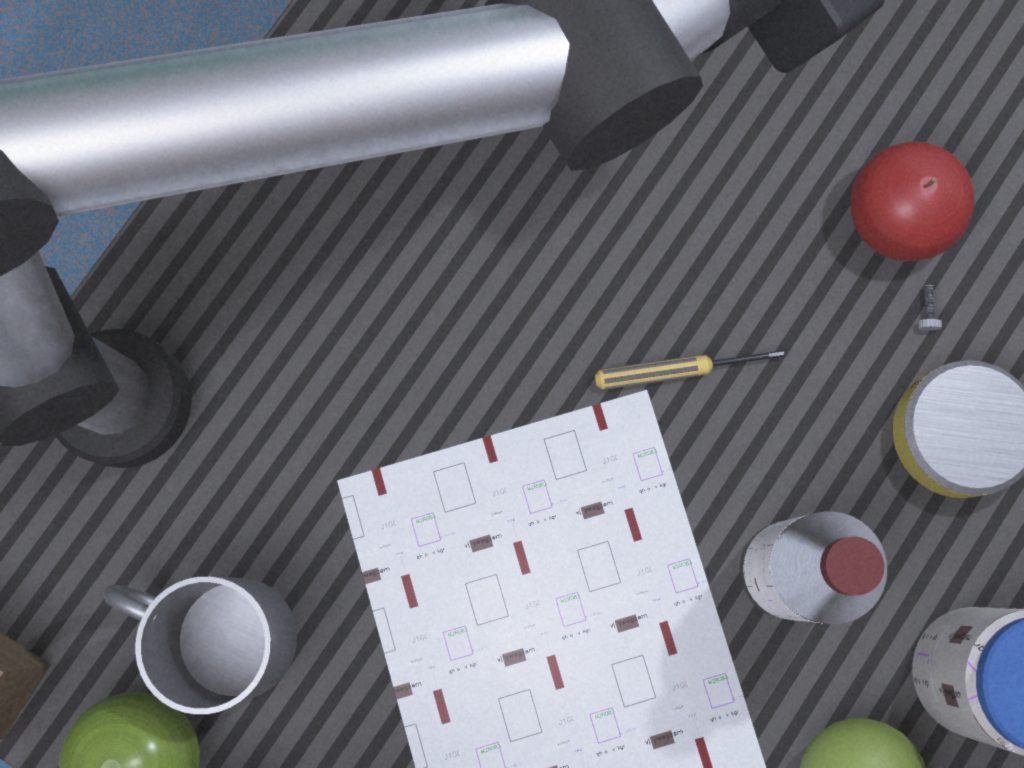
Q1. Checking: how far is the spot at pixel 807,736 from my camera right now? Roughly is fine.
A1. 80 cm

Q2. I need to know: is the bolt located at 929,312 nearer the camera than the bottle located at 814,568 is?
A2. No

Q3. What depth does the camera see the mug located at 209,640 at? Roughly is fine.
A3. 81 cm

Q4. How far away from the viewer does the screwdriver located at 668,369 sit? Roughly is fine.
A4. 82 cm

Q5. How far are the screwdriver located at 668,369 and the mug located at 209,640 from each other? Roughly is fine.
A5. 34 cm

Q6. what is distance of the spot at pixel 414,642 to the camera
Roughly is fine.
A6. 81 cm

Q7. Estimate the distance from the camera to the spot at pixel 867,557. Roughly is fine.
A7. 65 cm

